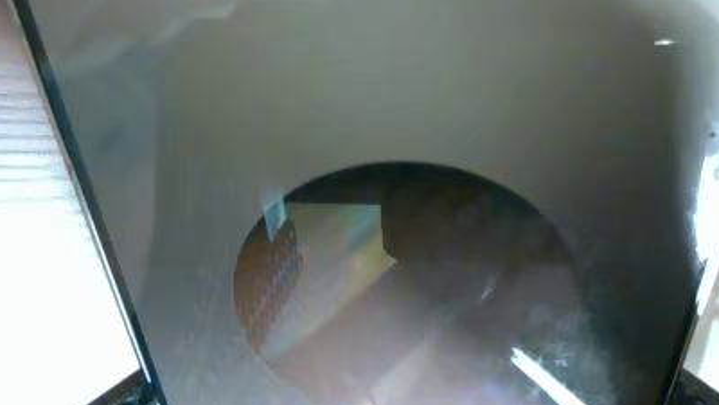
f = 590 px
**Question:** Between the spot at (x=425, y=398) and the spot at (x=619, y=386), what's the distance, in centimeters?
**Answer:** 3 centimeters

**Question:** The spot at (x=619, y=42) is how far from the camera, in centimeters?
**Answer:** 6 centimeters

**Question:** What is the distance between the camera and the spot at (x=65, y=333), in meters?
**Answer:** 0.17 meters

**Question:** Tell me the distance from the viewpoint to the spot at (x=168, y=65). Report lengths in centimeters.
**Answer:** 6 centimeters

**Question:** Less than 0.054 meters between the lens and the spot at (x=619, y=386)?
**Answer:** nope

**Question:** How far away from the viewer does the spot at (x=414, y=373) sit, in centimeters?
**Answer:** 8 centimeters

